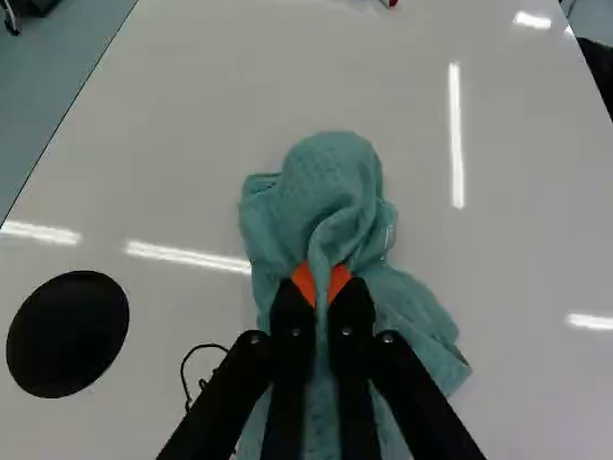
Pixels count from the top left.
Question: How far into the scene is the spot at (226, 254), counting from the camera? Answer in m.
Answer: Roughly 0.229m from the viewpoint.

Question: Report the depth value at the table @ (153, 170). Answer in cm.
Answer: It's about 25.9cm away.

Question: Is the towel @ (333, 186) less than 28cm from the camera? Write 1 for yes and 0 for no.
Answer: 1

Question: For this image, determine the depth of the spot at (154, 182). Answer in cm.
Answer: 25.4cm.

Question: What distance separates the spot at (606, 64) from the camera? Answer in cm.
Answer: Roughly 83.4cm from the viewpoint.

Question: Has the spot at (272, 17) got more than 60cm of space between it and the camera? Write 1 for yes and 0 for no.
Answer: 0

